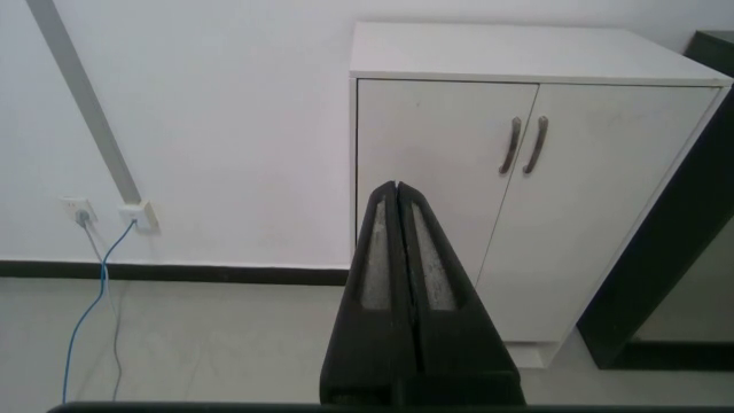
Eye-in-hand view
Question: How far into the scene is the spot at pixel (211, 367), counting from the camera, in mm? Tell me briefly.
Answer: The depth of the spot at pixel (211, 367) is 966 millimeters.

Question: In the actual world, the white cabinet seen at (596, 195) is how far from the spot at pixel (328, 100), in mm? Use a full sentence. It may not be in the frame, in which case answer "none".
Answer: The white cabinet seen at (596, 195) and the spot at pixel (328, 100) sit about 531 millimeters from each other.

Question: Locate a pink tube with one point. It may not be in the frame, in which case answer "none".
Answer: none

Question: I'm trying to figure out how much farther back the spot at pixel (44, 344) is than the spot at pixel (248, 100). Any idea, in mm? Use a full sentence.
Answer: From the camera, the spot at pixel (44, 344) is more distant than the spot at pixel (248, 100) by 215 millimeters.

